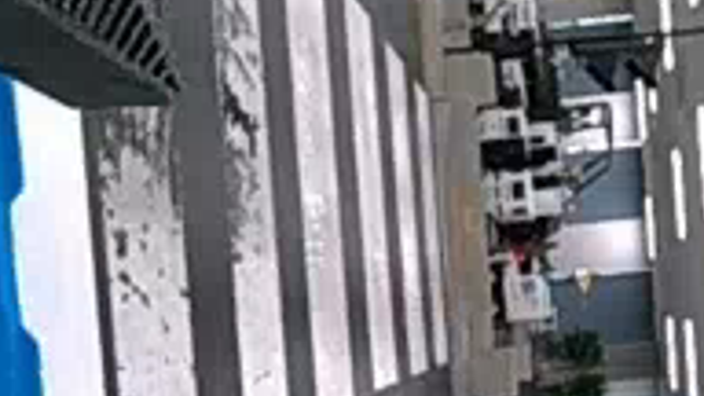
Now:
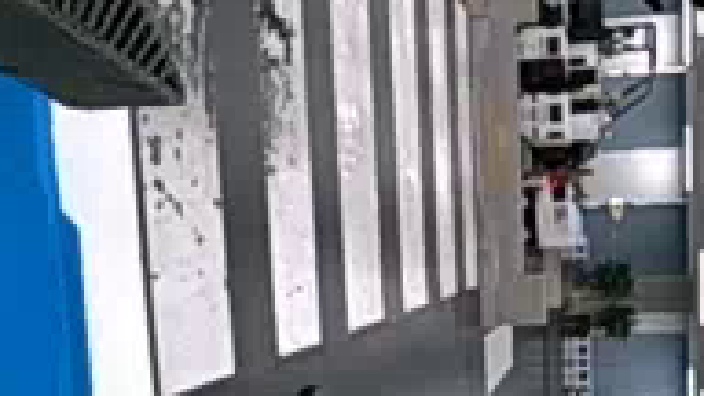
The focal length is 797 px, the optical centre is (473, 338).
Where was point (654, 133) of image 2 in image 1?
[615, 205]
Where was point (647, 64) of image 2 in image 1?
[604, 140]
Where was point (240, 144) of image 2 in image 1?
[206, 234]
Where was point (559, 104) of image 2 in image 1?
[521, 181]
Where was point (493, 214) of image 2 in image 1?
[460, 290]
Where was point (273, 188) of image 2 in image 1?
[239, 276]
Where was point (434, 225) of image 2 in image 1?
[402, 304]
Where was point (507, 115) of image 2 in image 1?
[472, 194]
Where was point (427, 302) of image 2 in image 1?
[397, 381]
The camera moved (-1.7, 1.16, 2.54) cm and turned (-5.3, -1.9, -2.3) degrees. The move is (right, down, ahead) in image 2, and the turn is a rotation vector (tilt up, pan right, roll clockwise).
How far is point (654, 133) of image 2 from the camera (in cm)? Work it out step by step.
Same point in image 1: (615, 205)
Lens distortion: small
Corrected for the turn = (615, 205) rotated by (5.3, 1.9, 2.3) degrees = (652, 133)
Disparity in x = 652 − 654 = -2 px, too small to triangulate
Estimated depth ≈ 1315.8 cm
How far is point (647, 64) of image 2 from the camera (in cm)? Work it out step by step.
Same point in image 1: (604, 140)
Lens distortion: small
Corrected for the turn = (604, 140) rotated by (5.3, 1.9, 2.3) degrees = (645, 64)
Disparity in x = 645 − 647 = -2 px, too small to triangulate
Estimated depth ≈ 1246.0 cm
